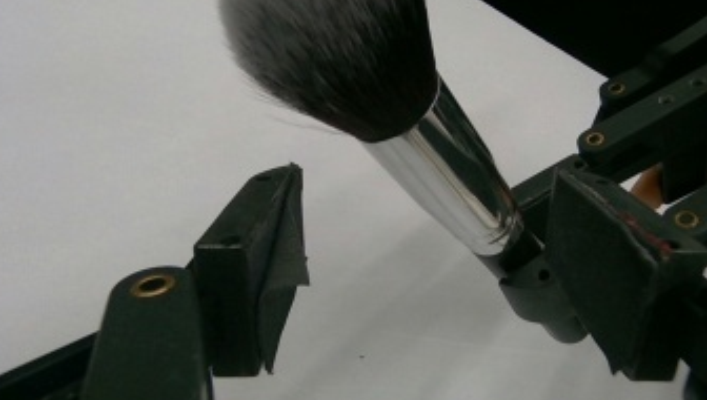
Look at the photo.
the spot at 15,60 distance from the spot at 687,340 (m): 0.32
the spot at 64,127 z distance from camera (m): 0.24
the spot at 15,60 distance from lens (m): 0.26
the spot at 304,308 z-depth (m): 0.20
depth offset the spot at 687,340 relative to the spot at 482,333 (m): -0.15
